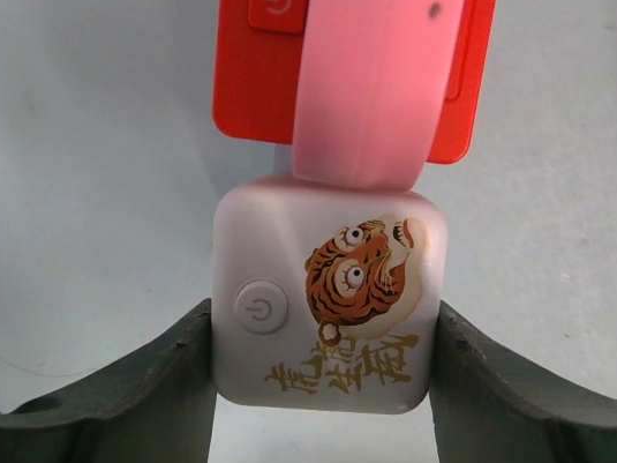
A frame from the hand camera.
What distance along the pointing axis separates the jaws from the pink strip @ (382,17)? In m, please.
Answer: about 0.026 m
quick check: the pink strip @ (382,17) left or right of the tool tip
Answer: right
